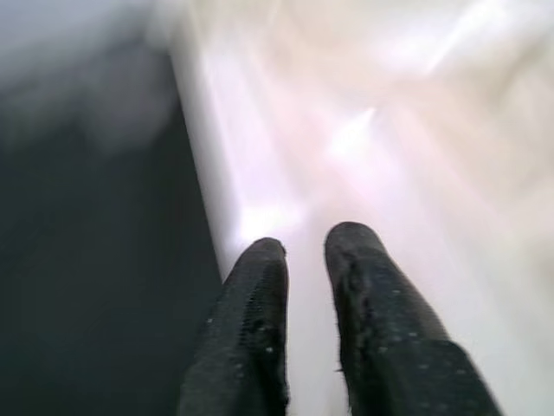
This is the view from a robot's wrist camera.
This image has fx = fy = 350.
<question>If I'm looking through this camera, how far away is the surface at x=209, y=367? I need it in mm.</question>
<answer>56 millimeters</answer>
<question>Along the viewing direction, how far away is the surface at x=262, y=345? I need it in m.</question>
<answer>0.060 meters</answer>
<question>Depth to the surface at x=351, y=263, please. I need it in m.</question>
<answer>0.073 meters</answer>
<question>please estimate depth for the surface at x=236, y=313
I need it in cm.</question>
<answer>6.4 centimeters</answer>
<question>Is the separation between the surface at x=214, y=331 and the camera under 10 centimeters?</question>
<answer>yes</answer>
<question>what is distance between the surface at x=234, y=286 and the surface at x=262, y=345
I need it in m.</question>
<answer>0.015 meters</answer>
